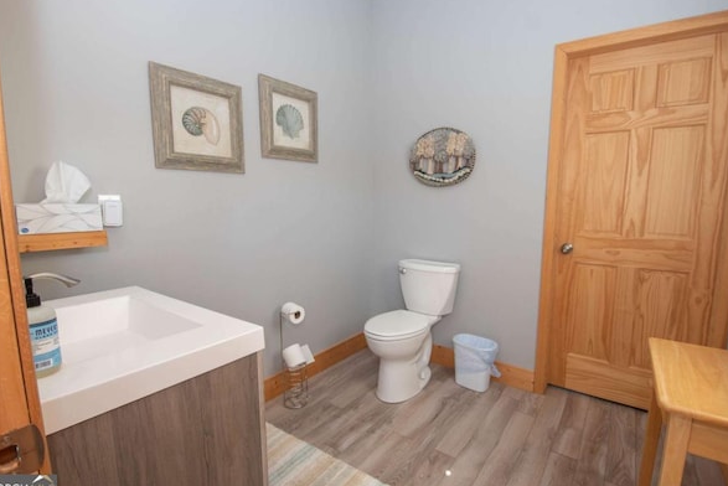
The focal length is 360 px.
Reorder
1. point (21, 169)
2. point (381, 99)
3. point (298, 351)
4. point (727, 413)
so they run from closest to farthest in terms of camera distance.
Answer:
1. point (727, 413)
2. point (21, 169)
3. point (298, 351)
4. point (381, 99)

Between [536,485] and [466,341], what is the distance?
0.93m

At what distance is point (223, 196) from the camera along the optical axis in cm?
181

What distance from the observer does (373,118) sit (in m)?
2.65

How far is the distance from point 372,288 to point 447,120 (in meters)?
1.35

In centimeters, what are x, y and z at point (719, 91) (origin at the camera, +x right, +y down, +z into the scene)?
(168, -72, 162)

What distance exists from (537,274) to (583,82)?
3.66ft

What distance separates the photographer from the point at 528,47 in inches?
78.4

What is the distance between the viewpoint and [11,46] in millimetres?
1192

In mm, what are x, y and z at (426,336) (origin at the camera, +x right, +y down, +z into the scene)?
(379, 565, 2163)

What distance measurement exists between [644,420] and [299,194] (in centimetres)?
228

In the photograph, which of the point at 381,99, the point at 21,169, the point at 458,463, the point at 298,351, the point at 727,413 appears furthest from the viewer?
the point at 381,99

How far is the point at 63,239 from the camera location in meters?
1.26

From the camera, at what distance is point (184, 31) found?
1.59 m

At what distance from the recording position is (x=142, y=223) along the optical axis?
1.54m

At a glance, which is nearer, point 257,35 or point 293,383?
point 257,35

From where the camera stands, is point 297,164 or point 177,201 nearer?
point 177,201

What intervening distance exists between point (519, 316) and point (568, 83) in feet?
4.57

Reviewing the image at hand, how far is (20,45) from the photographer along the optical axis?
1.21m

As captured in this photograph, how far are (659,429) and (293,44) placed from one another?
241cm

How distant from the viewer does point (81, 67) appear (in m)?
1.34

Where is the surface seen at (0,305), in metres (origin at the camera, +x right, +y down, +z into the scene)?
(-0.43, 0.07, 0.44)

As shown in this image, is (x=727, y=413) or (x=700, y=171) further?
(x=700, y=171)
